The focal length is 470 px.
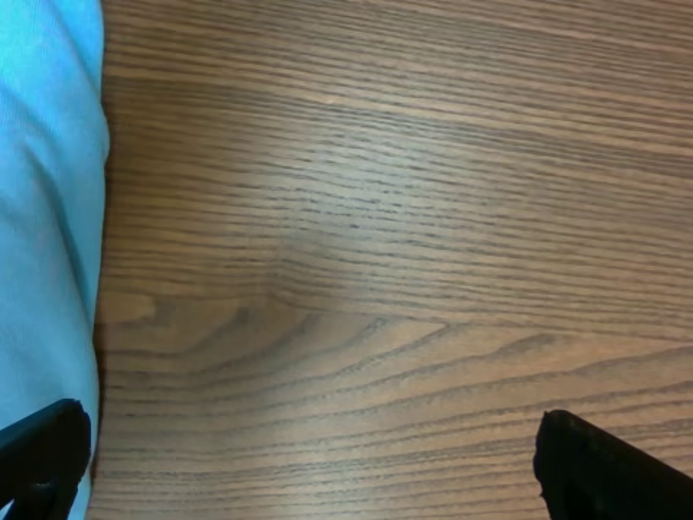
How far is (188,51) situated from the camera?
182 millimetres

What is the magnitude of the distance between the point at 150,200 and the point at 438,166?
0.12 metres

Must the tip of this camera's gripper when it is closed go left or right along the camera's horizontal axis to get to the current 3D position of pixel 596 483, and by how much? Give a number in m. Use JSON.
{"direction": "right", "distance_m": 0.048}

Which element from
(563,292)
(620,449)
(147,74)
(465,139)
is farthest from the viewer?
(563,292)

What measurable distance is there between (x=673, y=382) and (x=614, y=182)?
0.364 feet

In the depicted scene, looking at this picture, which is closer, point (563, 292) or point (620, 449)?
point (620, 449)

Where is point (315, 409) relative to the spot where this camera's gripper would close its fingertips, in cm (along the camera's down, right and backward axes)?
(3.5, -0.7, -12.1)

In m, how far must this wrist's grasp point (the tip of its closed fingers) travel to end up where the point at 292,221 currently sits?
0.12

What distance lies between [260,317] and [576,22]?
0.19 m

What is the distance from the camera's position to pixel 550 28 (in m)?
0.21

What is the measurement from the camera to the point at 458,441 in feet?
0.76

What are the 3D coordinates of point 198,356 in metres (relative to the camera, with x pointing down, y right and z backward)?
(0.042, -0.065, -0.202)

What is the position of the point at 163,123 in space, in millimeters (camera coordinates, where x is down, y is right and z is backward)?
(-55, -74, -184)

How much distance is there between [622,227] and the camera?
0.758 ft

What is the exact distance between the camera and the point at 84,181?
172 millimetres

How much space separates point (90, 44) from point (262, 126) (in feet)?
0.23

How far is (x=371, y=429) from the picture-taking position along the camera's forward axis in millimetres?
223

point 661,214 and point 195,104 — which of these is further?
point 661,214

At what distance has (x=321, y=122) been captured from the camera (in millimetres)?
196

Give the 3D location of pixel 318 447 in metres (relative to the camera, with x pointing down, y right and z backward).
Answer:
(0.088, -0.014, -0.220)

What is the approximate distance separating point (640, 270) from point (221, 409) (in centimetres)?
21.1

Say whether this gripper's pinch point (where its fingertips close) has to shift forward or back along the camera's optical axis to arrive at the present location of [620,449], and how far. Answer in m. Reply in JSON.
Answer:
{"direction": "back", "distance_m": 0.018}

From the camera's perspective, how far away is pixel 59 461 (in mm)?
82

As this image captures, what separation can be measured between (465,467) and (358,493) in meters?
0.06

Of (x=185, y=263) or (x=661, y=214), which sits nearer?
(x=185, y=263)

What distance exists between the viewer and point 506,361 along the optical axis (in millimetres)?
231

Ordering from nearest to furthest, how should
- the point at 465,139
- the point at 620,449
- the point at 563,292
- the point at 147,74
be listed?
the point at 620,449
the point at 147,74
the point at 465,139
the point at 563,292
